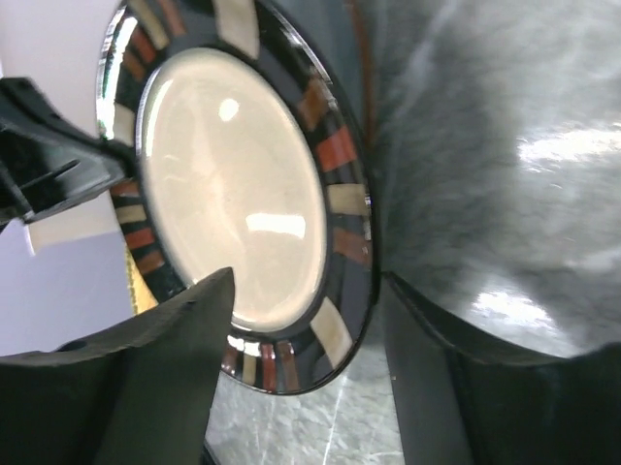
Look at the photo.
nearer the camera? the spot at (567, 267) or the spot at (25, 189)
the spot at (567, 267)
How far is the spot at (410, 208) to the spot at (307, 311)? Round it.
about 8 centimetres
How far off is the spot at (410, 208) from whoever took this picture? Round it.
about 18 centimetres
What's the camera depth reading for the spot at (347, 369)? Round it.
about 24 centimetres
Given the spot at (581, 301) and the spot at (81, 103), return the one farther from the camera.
the spot at (81, 103)
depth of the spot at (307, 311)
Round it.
about 21 centimetres
